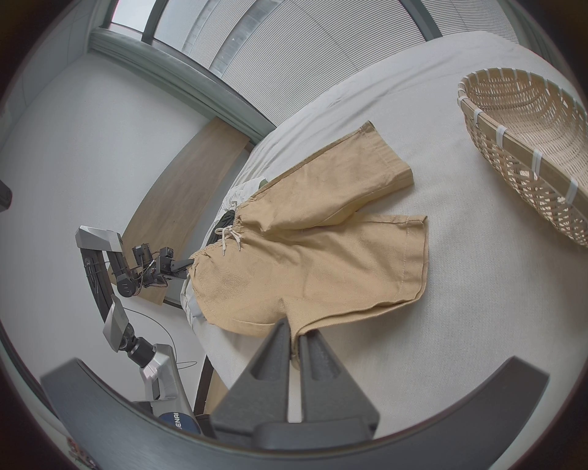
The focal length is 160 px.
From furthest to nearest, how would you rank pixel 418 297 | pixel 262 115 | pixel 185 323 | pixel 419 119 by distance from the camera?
1. pixel 262 115
2. pixel 185 323
3. pixel 419 119
4. pixel 418 297

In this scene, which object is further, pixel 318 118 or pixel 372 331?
pixel 318 118

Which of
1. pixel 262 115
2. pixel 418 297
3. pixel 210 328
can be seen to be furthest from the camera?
pixel 262 115

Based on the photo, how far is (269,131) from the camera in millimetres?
1217

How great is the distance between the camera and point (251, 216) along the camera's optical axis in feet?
1.252

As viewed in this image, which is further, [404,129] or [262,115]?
[262,115]

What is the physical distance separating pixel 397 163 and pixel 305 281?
0.219 m

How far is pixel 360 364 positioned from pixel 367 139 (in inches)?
14.94

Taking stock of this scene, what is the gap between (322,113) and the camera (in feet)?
1.779

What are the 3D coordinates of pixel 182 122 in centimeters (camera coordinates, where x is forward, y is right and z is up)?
(99.1, -92.8, 95.4)

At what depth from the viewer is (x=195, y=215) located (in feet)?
3.177

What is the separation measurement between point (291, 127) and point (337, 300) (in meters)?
0.927

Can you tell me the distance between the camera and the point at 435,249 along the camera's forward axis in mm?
127

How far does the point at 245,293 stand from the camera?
26.0cm

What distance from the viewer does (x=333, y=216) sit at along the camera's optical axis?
0.220m

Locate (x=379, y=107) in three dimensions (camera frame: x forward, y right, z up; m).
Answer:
(0.302, 0.218, 0.324)

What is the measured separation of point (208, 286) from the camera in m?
0.296

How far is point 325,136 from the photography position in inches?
16.65

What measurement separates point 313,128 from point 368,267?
570 mm

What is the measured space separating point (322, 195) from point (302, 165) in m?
0.216

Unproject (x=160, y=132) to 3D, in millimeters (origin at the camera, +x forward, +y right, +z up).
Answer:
(864, -1026, 803)

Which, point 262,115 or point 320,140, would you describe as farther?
point 262,115

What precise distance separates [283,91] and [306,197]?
47.80 inches
